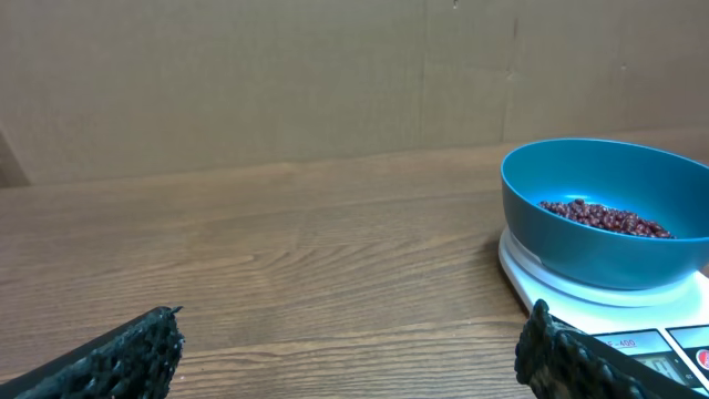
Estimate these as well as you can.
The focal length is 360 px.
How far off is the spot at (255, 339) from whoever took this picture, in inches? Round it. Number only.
12
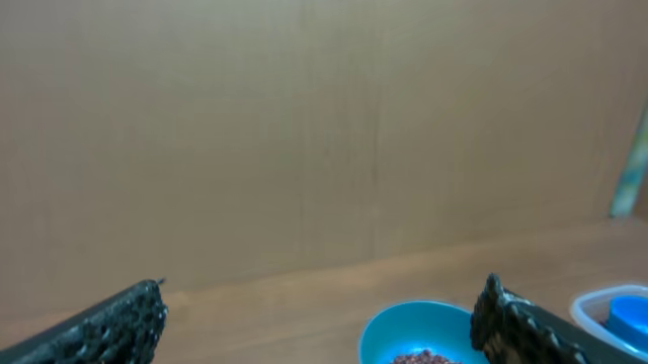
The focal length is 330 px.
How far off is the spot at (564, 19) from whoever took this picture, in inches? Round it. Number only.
25
